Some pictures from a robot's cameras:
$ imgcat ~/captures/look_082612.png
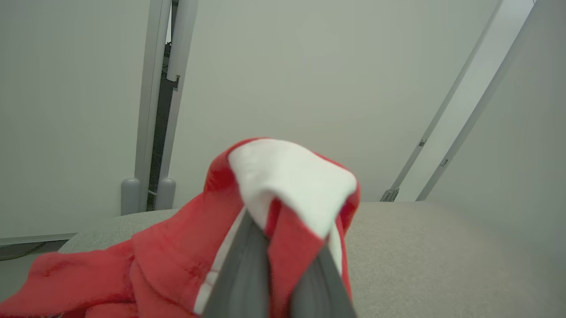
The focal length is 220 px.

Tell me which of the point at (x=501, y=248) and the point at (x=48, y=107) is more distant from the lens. The point at (x=501, y=248) lies farther out.
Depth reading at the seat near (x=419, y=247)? I'd estimate 0.415 meters.
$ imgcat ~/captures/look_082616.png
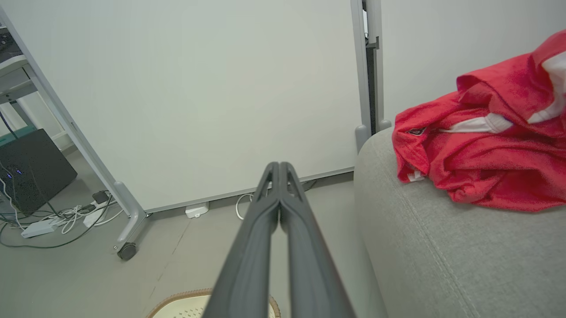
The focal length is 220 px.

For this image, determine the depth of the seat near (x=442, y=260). Around 0.217 meters.
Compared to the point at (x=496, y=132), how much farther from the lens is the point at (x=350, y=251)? Roughly 0.396 meters farther from the camera.
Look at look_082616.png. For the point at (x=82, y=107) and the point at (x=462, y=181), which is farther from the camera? That would be the point at (x=82, y=107).
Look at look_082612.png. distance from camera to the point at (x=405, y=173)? Maybe 1.045 meters.
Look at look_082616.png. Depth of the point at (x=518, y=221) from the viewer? About 0.199 meters.
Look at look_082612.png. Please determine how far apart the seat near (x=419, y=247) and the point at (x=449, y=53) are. Around 0.744 meters.
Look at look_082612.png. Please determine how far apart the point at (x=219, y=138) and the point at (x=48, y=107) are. roughly 0.323 meters
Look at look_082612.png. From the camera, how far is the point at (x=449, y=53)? Approximately 0.763 meters.
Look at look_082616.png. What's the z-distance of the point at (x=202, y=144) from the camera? Looks like 0.771 meters.
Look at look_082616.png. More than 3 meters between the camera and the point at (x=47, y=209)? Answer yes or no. No
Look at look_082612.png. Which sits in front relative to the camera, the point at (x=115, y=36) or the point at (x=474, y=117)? Closer: the point at (x=115, y=36)
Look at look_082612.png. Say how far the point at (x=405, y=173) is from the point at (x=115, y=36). Around 1.162 meters.
